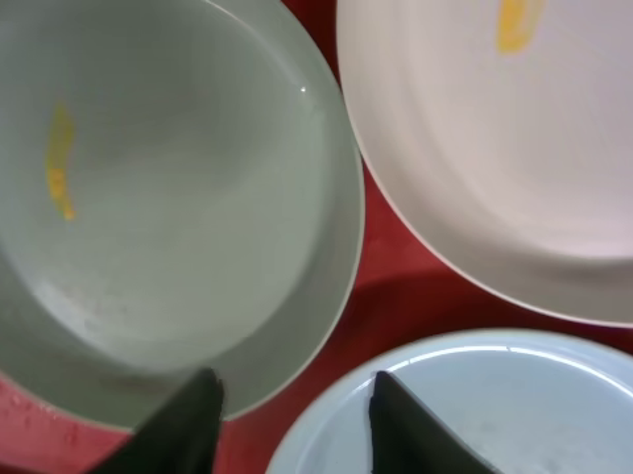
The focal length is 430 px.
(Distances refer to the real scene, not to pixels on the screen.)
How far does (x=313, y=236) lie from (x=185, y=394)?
0.10m

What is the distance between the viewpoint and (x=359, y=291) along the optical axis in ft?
0.57

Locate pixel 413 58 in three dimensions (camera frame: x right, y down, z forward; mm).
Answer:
(32, -59, 144)

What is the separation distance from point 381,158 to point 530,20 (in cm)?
6.4

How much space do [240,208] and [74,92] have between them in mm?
84

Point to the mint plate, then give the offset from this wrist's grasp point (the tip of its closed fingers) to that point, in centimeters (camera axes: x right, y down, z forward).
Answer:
(124,198), offset (-7.6, -5.1, 8.3)

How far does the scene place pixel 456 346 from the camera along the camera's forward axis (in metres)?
0.17

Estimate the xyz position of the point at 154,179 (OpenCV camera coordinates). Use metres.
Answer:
(-0.068, -0.024, 0.175)

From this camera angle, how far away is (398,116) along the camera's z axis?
14.6 cm

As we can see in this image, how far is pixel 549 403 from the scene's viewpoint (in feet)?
0.56

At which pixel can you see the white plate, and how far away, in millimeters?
[533, 145], 151 millimeters

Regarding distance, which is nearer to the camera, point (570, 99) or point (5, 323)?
point (570, 99)

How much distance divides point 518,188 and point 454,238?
3.0 cm

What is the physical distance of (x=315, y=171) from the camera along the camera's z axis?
0.17 meters

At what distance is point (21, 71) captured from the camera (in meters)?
0.17

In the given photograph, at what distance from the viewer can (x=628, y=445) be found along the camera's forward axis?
16.7cm

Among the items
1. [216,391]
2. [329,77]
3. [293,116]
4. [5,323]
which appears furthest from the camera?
[5,323]

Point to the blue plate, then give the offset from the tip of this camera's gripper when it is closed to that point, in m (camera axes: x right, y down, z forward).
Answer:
(533, 408), offset (0.091, 0.033, 0.078)

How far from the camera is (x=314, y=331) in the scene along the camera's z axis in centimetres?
16.7

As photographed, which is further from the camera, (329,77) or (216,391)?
(329,77)
